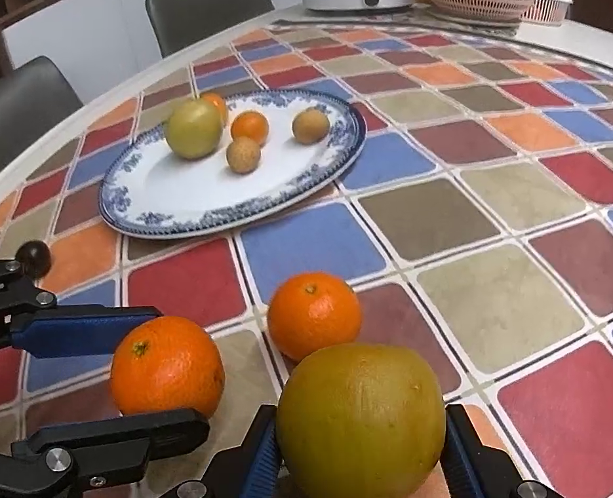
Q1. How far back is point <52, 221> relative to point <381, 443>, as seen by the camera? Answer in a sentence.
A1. Subtracting the depth of point <381, 443> from that of point <52, 221> gives 8.9 in.

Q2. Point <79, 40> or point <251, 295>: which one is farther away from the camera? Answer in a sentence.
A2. Of the two, point <79, 40> and point <251, 295>, the farther is point <79, 40>.

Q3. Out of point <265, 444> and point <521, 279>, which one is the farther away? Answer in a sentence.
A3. For point <265, 444> versus point <521, 279>, the deeper object is point <521, 279>.

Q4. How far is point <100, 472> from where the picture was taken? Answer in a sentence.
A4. Point <100, 472> lies at roughly 3.3 in from the camera.

